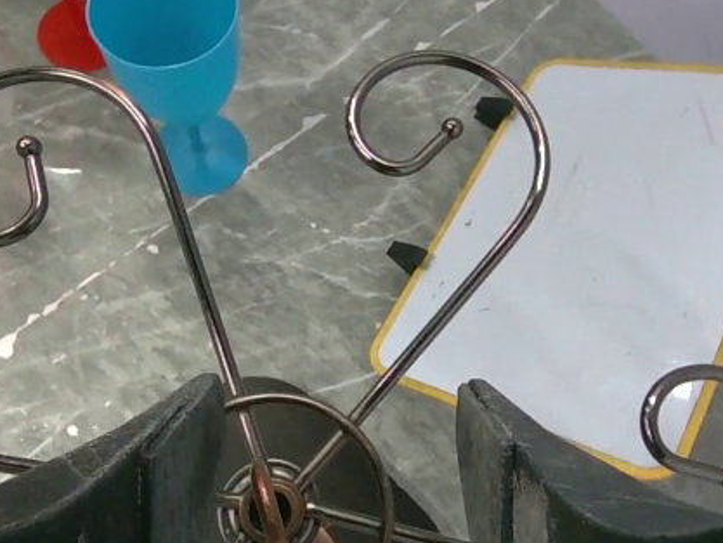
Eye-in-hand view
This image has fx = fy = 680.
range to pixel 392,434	47.7 cm
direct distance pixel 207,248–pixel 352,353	13.5 cm
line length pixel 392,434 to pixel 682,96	31.3 cm
